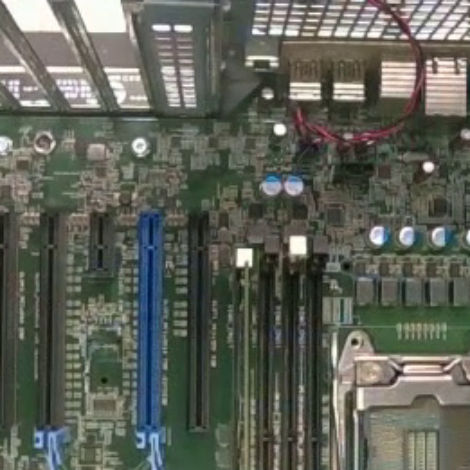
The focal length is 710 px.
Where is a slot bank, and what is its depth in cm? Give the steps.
Position in the image: (272, 391)
Endpoints: (235, 401), (318, 402)
Apparent span = √((318 - 235)² + (402 - 401)²) = 83 px
Physical span ≈ 3.5 cm
Depth = focal length · physical span / apparent span = 710 · 3.5 / 83 = 29.9 cm
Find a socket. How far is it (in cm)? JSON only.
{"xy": [420, 452], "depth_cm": 30.3}
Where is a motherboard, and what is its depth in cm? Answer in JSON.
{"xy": [110, 409], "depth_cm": 30.1}
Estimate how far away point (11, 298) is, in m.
0.30
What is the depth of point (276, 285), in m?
0.30
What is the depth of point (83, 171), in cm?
30.4
